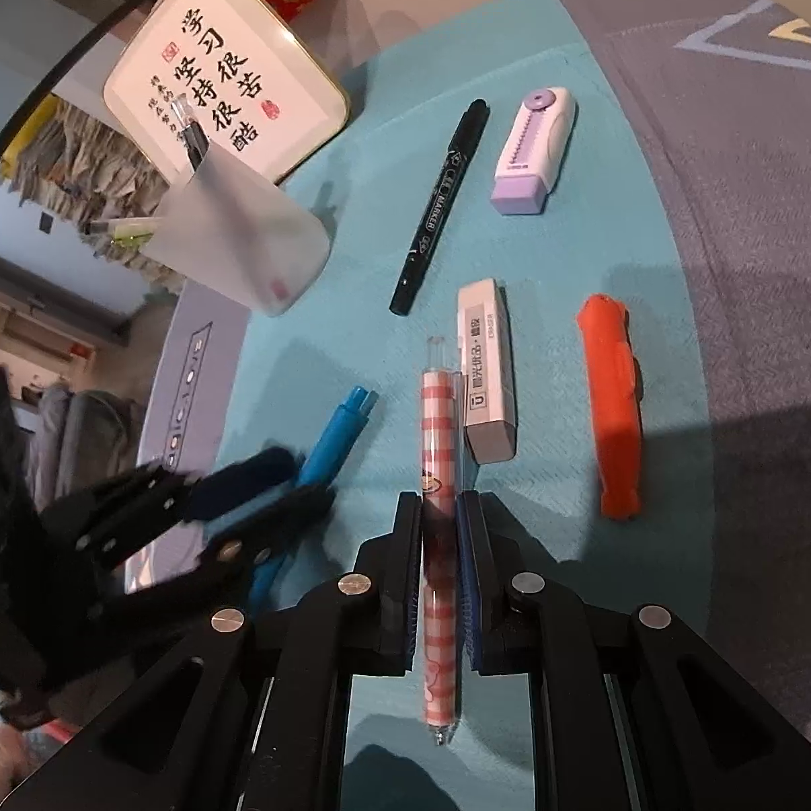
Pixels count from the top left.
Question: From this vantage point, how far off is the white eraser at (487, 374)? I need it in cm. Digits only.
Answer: 13

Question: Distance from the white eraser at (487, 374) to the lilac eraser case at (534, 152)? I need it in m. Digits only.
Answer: 0.10

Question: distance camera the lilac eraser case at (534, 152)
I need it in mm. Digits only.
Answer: 147

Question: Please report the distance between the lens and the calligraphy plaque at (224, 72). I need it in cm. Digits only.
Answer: 24

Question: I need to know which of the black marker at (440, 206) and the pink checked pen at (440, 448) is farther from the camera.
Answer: black marker

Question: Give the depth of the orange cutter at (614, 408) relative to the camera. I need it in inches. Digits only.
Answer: 4

